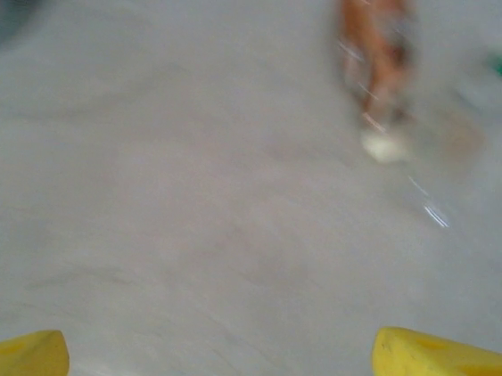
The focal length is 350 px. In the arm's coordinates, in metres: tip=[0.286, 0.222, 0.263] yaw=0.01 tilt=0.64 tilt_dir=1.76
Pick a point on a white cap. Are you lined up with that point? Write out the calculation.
White cap: at (385, 147)
Spot straight below the gripper: (253, 295)
Offset right in the picture: about 0.121 m
Offset up in the picture: about 0.128 m
Picture right, in the arm's axes = (cos(yaw), sin(yaw)) = (cos(0.01), sin(0.01)) = (1.000, 0.010)
Picture up, in the arm's axes = (-sin(yaw), cos(yaw)) = (-0.010, 1.000)
Move = offset right * picture right + offset up * picture up = 0.121 * (1.000, 0.010) + 0.128 * (-0.010, 1.000) = (0.120, 0.129) m
Goal = tip + move = (0.286, 0.222) + (0.120, 0.129) = (0.406, 0.351) m
Length of the move = sqrt(0.120^2 + 0.129^2) = 0.176 m
Lined up (within 0.02 m)? 0.176 >= 0.02, so no
